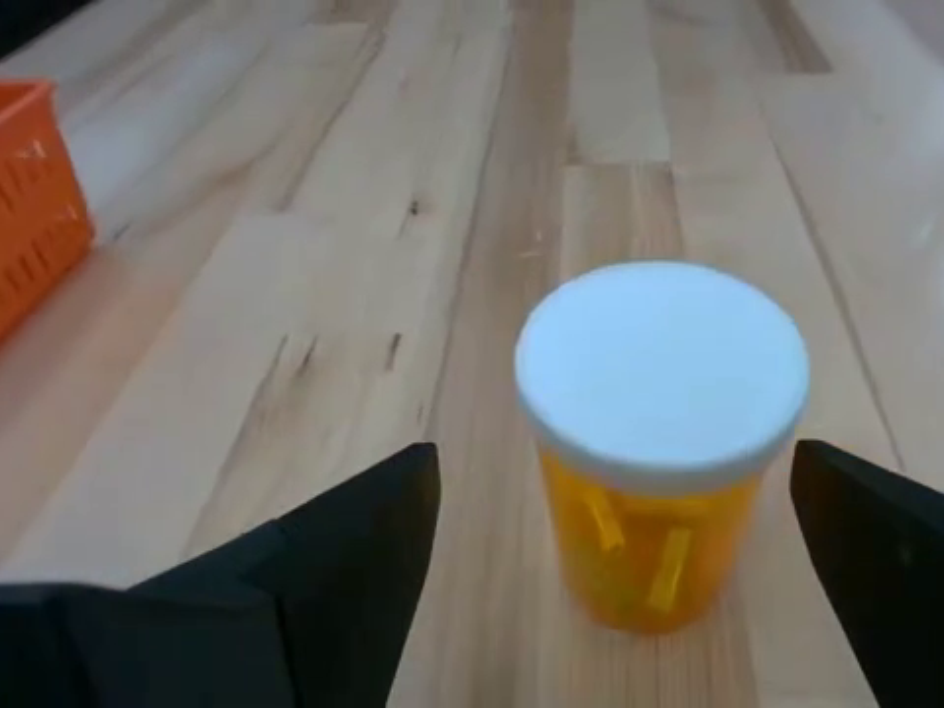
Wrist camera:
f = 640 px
In this image, the orange basket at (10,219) sits on the gripper's left.
The forward distance from the fingertips along the gripper's axis to the orange basket is 4.2 in.
Right now, the white cap is 1.1 in from the gripper tips.
Aiming the end effector at the orange basket requires, in the camera image, a move up.
